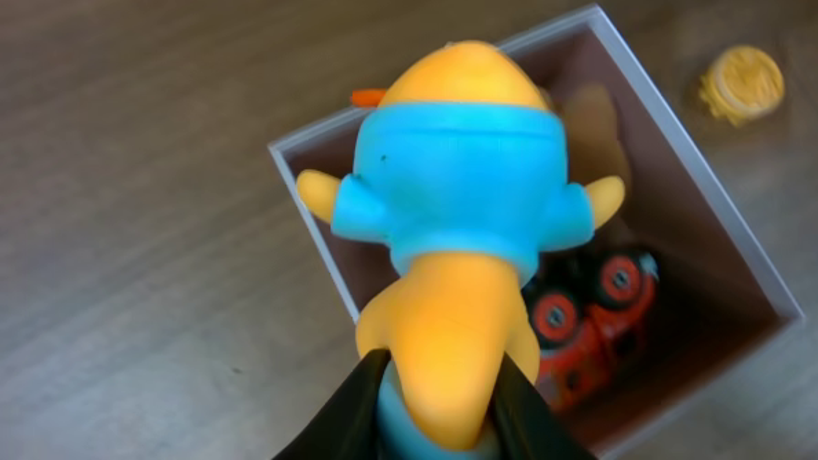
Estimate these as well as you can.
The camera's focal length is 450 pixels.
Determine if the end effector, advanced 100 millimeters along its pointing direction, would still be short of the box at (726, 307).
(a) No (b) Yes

b

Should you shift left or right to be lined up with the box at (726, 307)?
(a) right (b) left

a

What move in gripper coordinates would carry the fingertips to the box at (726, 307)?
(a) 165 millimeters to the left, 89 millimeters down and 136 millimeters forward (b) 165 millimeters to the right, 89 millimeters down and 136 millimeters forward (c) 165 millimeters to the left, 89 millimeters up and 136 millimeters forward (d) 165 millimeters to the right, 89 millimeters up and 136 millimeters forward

b

